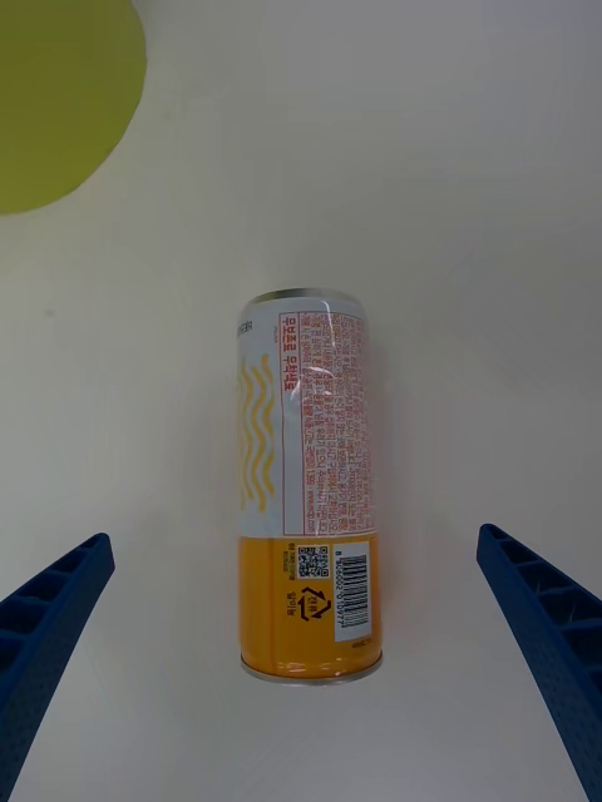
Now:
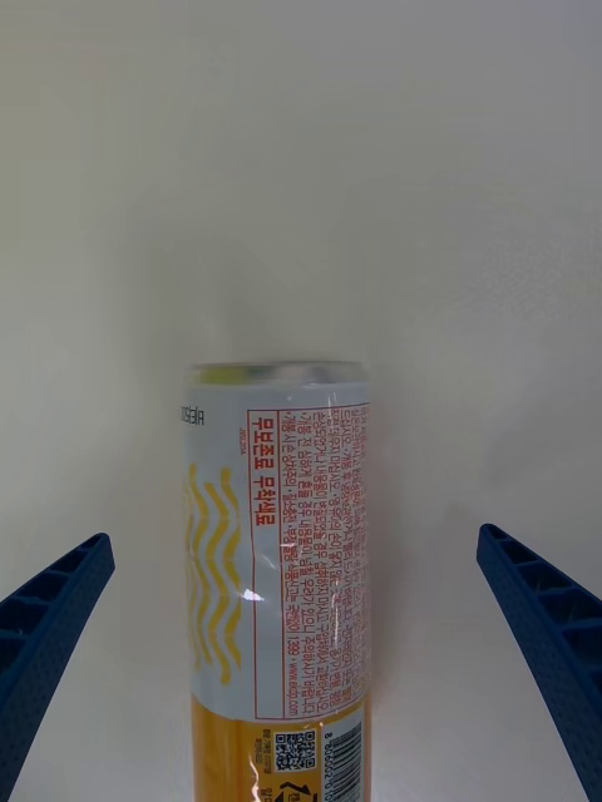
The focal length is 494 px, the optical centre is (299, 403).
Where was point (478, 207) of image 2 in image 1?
[439, 211]
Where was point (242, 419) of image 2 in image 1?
[276, 319]
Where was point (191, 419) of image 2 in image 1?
[243, 330]
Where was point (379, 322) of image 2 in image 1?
[376, 292]
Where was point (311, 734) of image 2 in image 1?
[325, 549]
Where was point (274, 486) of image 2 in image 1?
[296, 362]
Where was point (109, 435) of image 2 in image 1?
[186, 390]
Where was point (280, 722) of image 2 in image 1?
[301, 537]
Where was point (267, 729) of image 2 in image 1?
[292, 543]
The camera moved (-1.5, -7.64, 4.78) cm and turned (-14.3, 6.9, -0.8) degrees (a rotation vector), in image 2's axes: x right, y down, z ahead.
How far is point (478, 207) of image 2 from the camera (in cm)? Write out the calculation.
Match in image 1: (439, 211)
Lens distortion: small
With the camera's turn undone = (439, 211) rotated by (14.3, -6.9, 0.8) degrees = (395, 61)
Disparity in y = 61 - 207 = -146 px
Pixels from centre = 61 - 403 = -342 px
Depth = (focal length × move down - pixels from centre × move ahead) / disparity = (494 × (-7.64) - (-342) × 4.78) / (-146) = (-3774.16 - (-1634.76)) / (-146) = -2139.4 / (-146) = 14.7 cm
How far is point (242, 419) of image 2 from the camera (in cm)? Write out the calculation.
Match in image 1: (276, 319)
Lens distortion: small
With the camera's turn undone = (276, 319) rotated by (14.3, -6.9, 0.8) degrees = (213, 180)
Disparity in y = 180 - 419 = -239 px
Pixels from centre = 180 - 403 = -223 px
Depth = (focal length × move down - pixels from centre × move ahead) / disparity = (494 × (-7.64) - (-223) × 4.78) / (-239) = (-3774.16 - (-1065.94)) / (-239) = -2708.22 / (-239) = 11.3 cm
